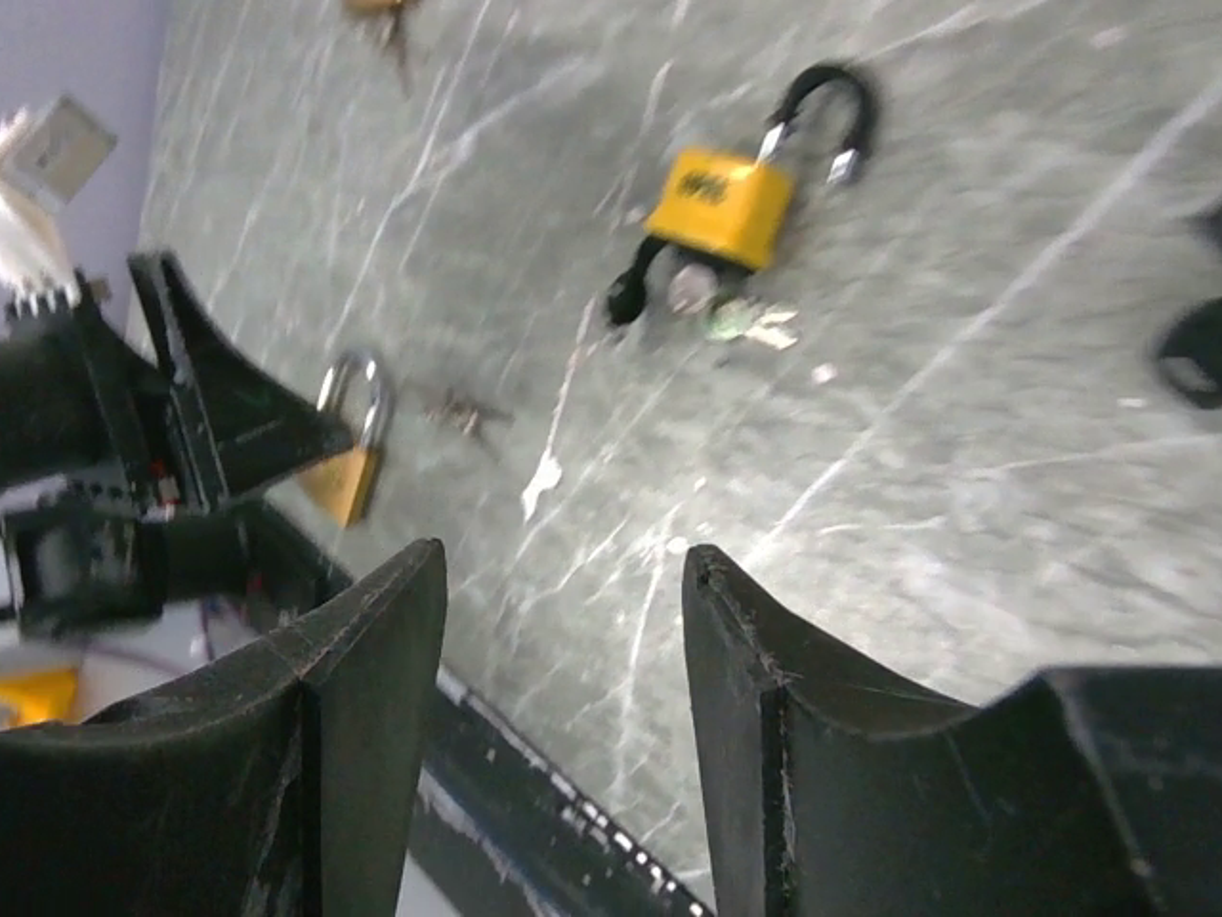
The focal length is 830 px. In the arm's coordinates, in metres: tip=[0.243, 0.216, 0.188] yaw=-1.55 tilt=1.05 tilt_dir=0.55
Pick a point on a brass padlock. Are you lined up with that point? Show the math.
Brass padlock: at (337, 482)
Going straight down, the gripper lands at: (927, 501)
Error right in the picture ≈ -0.340 m
Error up in the picture ≈ -0.004 m
Picture right, in the arm's axes = (cos(yaw), sin(yaw)) = (cos(-1.55), sin(-1.55)) = (0.021, -1.000)
Picture up, in the arm's axes = (-sin(yaw), cos(yaw)) = (1.000, 0.021)
Move = error right * picture right + error up * picture up = -0.340 * (0.021, -1.000) + (-0.004) * (1.000, 0.021) = (-0.011, 0.340) m
Target = tip + move = (0.243, 0.216) + (-0.011, 0.340) = (0.232, 0.556) m
Length of the move = sqrt((-0.011)^2 + 0.340^2) = 0.340 m
Lined up (within 0.02 m)? 0.340 >= 0.02, so no
